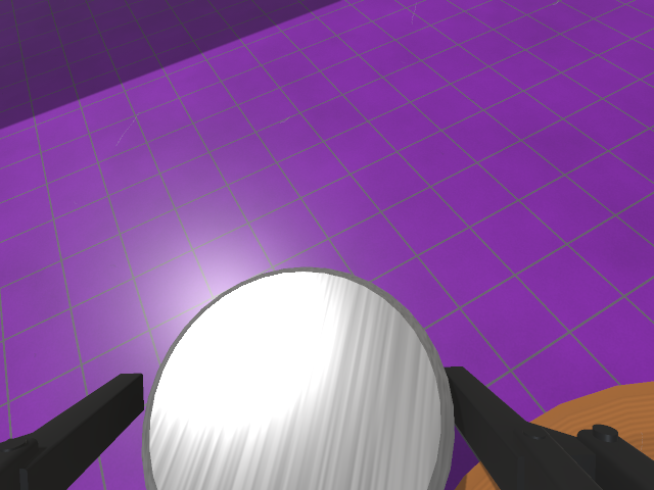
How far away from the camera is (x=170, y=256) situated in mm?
175

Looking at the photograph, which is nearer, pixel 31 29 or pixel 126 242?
pixel 126 242

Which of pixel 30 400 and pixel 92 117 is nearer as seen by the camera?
pixel 30 400

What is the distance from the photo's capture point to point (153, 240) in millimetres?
181

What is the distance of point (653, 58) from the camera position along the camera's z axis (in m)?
0.218

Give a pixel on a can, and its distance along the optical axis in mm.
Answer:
[299, 392], 105 mm

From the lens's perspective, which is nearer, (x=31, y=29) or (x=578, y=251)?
(x=578, y=251)

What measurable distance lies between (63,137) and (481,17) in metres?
0.267

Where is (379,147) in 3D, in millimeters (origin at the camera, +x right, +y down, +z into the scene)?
(27, -50, 200)

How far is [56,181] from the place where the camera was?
20.7 centimetres

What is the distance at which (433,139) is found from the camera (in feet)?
0.655

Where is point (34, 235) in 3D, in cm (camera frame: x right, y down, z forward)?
(-14.1, -0.5, 18.8)

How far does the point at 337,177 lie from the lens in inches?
7.54

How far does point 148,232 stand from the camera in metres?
0.183

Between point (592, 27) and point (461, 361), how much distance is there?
23.0 cm

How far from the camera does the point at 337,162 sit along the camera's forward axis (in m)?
0.197

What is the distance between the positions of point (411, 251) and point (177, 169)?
0.416ft

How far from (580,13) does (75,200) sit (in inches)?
12.47
